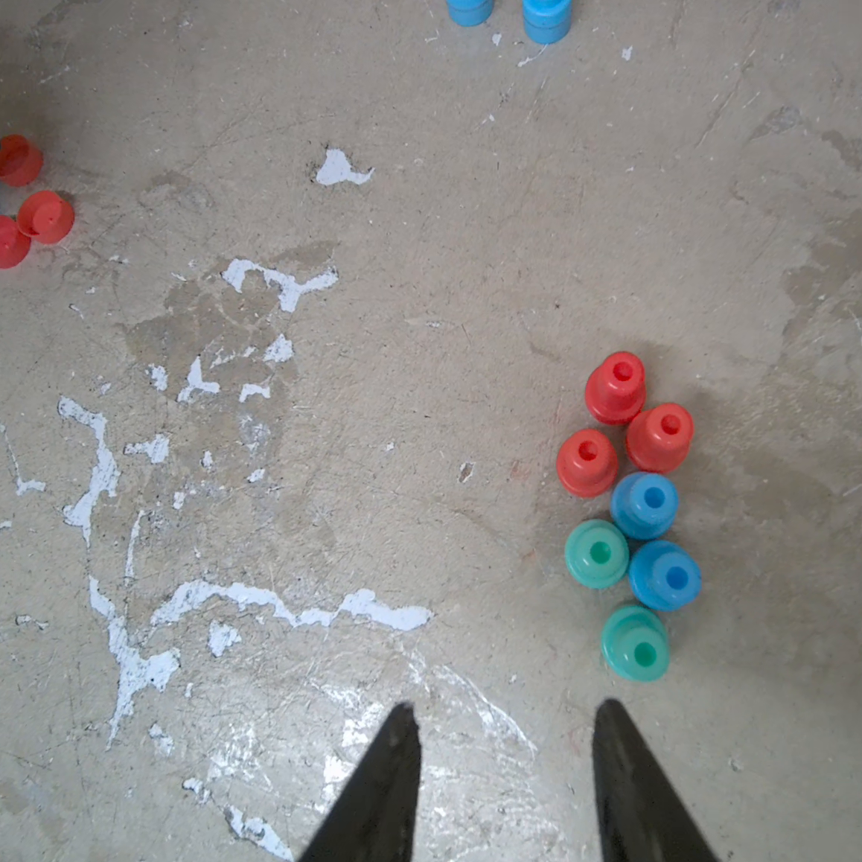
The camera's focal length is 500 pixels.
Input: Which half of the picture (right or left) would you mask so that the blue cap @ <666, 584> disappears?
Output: right
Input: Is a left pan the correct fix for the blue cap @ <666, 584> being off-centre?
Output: no
